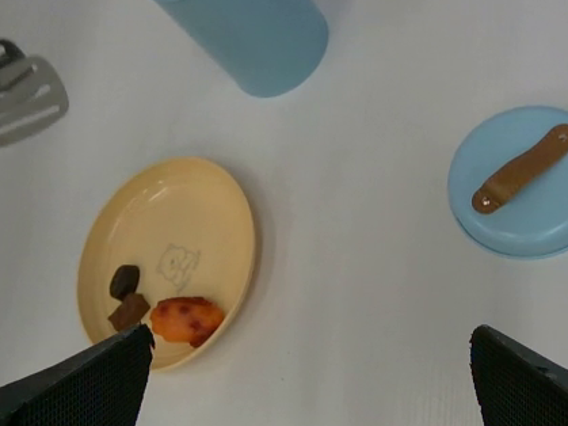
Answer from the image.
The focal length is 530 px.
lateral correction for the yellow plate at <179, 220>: Left.
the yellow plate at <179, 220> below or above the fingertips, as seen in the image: Above.
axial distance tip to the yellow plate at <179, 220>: 27.0 centimeters.
